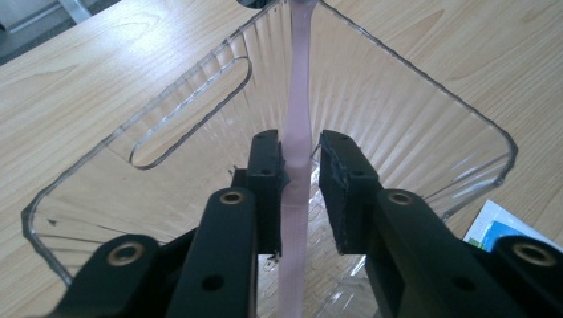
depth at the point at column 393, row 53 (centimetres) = 23.1
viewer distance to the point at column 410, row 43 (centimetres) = 23.5
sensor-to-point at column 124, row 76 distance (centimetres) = 23.7
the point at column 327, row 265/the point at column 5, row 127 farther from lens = point at column 5, row 127
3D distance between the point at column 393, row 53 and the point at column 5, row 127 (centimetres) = 31.0
